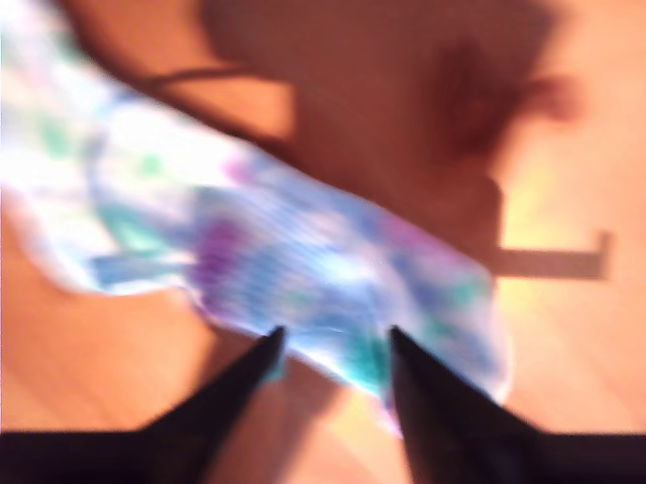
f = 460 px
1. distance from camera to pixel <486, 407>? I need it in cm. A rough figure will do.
approximately 9 cm
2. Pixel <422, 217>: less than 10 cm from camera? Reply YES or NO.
NO
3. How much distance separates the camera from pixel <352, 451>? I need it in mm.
approximately 195 mm
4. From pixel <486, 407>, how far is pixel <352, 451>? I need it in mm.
approximately 125 mm
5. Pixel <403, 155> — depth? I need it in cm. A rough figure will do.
approximately 17 cm
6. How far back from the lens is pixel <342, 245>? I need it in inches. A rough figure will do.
approximately 7 in
